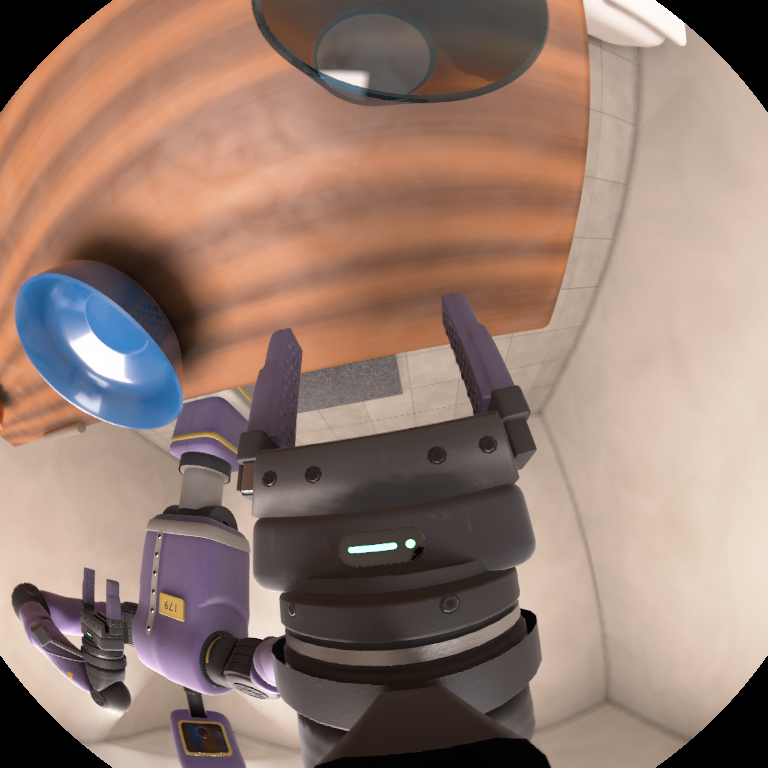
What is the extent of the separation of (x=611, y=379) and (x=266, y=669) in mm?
1779

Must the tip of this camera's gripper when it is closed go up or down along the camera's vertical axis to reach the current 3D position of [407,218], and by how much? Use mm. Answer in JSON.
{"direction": "up", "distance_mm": 70}

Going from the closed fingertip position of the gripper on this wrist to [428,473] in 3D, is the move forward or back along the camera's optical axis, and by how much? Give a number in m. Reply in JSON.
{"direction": "back", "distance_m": 0.063}

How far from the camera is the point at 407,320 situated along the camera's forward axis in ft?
0.70

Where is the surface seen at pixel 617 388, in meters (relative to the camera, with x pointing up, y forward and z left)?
(-0.024, 1.177, -1.271)

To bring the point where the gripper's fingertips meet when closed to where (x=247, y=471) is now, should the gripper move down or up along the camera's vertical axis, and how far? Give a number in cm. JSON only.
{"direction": "down", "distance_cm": 5.6}

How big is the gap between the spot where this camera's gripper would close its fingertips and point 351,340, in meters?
0.10

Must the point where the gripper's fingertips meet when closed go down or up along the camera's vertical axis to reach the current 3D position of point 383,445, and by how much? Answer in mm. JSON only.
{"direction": "down", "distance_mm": 43}

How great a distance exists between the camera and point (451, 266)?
0.581 feet

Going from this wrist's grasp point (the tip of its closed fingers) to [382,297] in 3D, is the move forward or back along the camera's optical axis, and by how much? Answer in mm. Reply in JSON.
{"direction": "forward", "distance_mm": 66}

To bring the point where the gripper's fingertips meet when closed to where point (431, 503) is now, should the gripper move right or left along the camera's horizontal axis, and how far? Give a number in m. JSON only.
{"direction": "right", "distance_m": 0.018}

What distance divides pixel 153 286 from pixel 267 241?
9.7 centimetres

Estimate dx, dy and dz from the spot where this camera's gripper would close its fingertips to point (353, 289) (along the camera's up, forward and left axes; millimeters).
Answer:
(36, 57, 13)

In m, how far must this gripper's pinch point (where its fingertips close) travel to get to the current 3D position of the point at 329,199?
0.08

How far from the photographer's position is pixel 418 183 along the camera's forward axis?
13.0 cm

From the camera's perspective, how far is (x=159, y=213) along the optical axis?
0.11 metres

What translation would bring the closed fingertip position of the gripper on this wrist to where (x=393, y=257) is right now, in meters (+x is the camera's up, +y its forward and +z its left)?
(0.053, 0.041, -0.014)

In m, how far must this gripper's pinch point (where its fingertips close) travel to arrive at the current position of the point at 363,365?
1.34

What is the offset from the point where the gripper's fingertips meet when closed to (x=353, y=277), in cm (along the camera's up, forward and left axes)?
(4.2, 5.0, 1.3)

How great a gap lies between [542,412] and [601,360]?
0.98 meters
